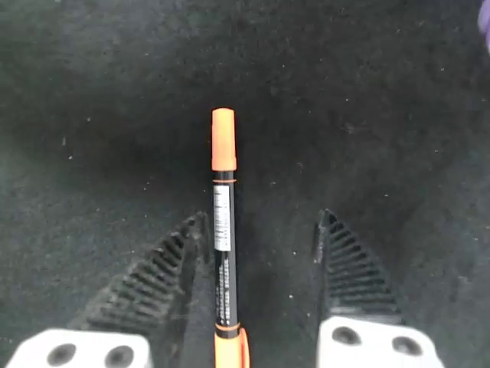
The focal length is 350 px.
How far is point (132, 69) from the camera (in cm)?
15.0
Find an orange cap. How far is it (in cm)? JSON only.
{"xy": [223, 161], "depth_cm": 14.7}
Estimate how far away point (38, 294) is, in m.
0.15
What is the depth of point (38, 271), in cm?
15.3
